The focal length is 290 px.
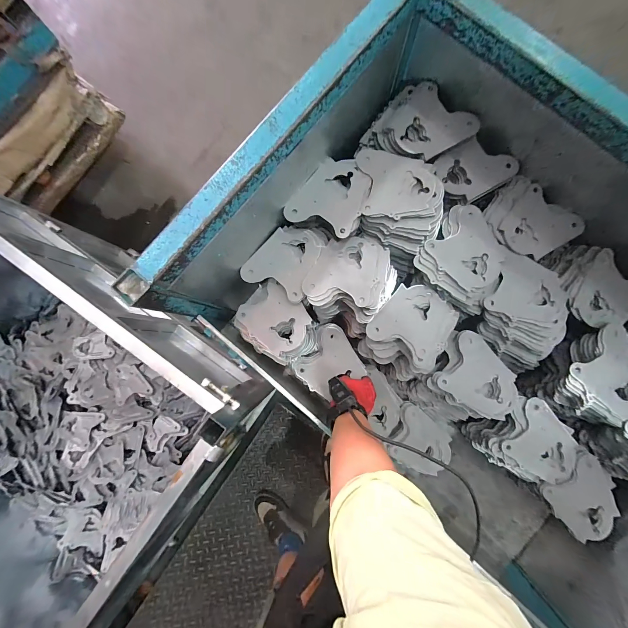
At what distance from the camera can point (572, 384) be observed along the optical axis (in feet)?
1.894

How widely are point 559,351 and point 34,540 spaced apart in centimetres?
212.9

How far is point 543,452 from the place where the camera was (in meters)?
0.628

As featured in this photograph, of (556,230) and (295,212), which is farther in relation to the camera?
(556,230)

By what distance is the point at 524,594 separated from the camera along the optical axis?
0.704 metres

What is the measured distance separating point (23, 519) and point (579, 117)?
2278 mm

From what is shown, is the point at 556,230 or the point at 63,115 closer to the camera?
the point at 556,230

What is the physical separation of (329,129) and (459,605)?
2.089 ft

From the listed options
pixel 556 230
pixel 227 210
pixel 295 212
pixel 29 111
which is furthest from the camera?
pixel 29 111

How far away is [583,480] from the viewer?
2.135 ft

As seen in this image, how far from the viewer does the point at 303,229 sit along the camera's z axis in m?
0.624

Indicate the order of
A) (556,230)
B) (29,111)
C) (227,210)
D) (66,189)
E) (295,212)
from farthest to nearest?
(66,189) > (29,111) > (556,230) > (295,212) > (227,210)

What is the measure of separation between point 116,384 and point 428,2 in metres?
1.324

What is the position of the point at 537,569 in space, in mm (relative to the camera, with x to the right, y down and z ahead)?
(533, 610, 704)

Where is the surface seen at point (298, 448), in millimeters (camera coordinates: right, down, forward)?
(-58, 509, 1114)

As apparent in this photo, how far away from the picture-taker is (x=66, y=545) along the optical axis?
4.090 ft

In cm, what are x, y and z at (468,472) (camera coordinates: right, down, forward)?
(38.5, 39.4, 73.2)

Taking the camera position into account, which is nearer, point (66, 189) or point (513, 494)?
point (513, 494)

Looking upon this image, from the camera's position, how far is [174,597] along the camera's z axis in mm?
1178

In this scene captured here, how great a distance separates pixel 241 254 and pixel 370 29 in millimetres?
417

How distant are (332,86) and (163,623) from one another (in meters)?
1.880

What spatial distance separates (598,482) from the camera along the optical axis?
0.659m

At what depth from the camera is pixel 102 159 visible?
185.8 cm
